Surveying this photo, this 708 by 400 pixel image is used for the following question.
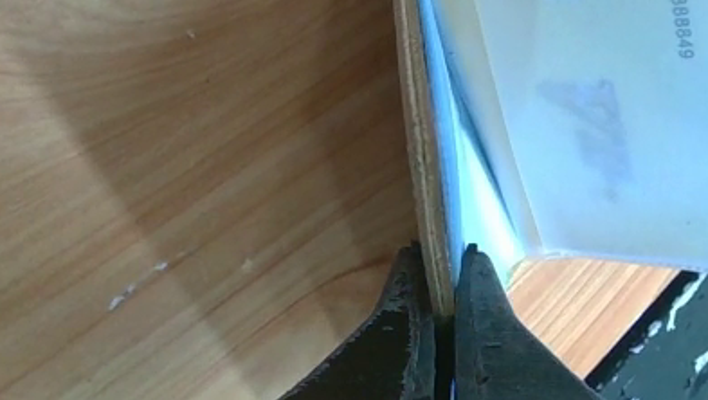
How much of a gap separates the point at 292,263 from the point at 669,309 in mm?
155

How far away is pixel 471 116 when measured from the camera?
0.15m

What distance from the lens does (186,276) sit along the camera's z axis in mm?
153

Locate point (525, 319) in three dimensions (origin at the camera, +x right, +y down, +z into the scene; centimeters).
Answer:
(4.8, 3.3, 21.3)

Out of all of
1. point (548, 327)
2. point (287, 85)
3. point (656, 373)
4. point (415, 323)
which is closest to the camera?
point (415, 323)

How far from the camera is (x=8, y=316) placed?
5.38 inches

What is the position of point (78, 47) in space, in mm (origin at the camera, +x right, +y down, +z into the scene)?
(-44, -25, 132)

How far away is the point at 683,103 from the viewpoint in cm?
13.6

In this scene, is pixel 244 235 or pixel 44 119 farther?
pixel 244 235

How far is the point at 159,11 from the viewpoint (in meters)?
0.14

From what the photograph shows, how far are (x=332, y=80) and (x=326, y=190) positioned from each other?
0.02 meters

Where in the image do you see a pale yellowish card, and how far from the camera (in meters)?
(580, 81), 0.141 meters

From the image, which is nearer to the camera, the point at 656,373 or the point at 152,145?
the point at 152,145

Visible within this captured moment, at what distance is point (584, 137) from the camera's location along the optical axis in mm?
148

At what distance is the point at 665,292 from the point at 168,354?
0.566ft

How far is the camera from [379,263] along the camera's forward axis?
179 mm

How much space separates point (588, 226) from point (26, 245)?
0.10 m

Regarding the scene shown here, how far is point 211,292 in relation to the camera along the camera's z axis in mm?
157
